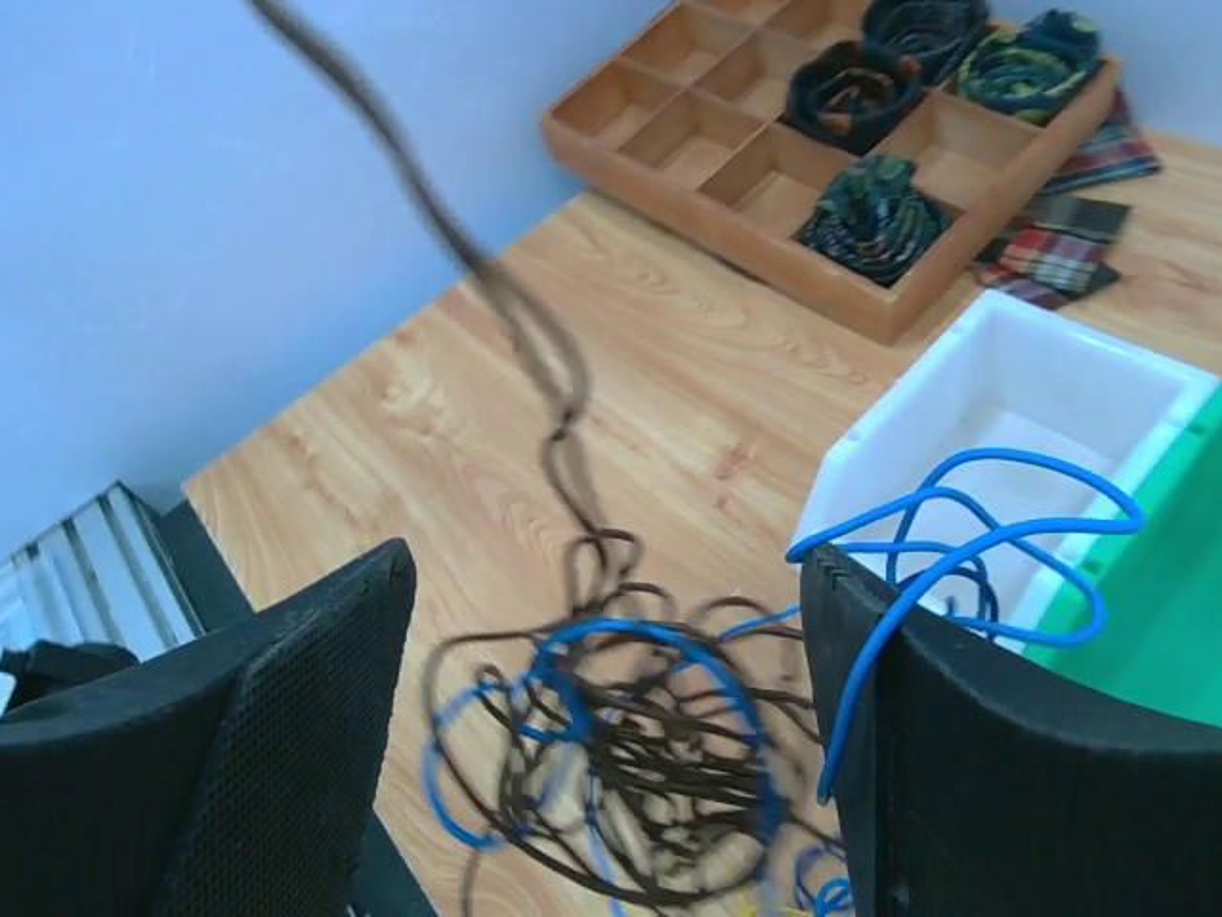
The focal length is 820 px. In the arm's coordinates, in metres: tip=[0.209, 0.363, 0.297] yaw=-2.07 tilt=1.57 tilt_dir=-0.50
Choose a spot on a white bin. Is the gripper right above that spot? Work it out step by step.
White bin: pixel (1022, 381)
Where the gripper would land: (777, 903)
Offset right in the image ≈ 0.168 m
Offset up in the image ≈ 0.249 m
Image right, in the arm's axes = (cos(yaw), sin(yaw)) = (cos(-2.07), sin(-2.07)) = (-0.479, -0.878)
Image up, in the arm's axes = (-sin(yaw), cos(yaw)) = (0.878, -0.479)
Move = offset right × image right + offset up × image up = 0.168 × (-0.479, -0.878) + 0.249 × (0.878, -0.479) = (0.138, -0.267) m
Goal = tip + move = (0.209, 0.363) + (0.138, -0.267) = (0.347, 0.096) m
Length of the move = √(0.138² + (-0.267)²) = 0.301 m
Lined up (within 0.02 m)? 0.301 ≥ 0.02, so no
